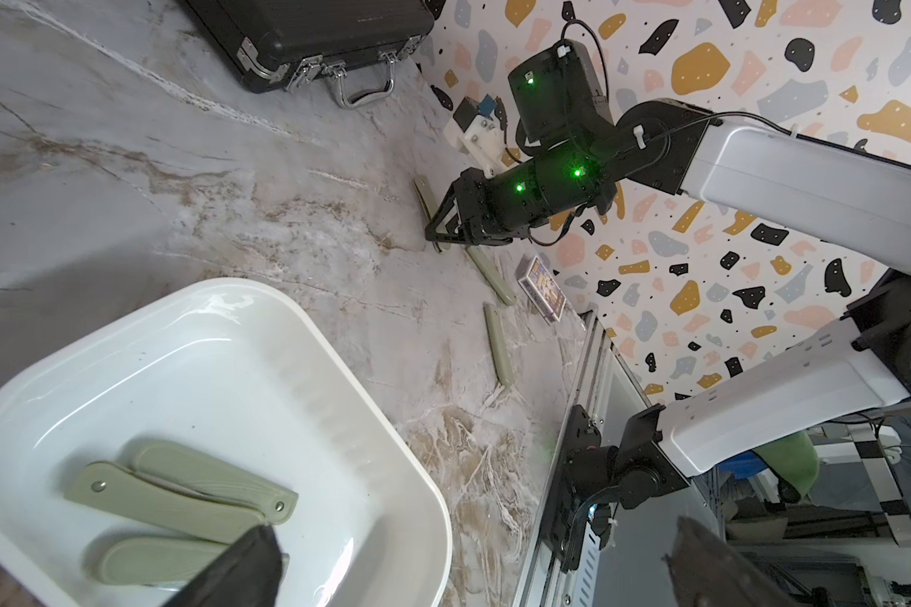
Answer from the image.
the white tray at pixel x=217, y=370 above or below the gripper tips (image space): above
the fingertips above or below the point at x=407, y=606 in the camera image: above
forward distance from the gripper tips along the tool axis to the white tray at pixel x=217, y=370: 170 millimeters
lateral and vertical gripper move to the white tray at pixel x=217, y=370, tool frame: left 176 millimeters, down 72 millimeters
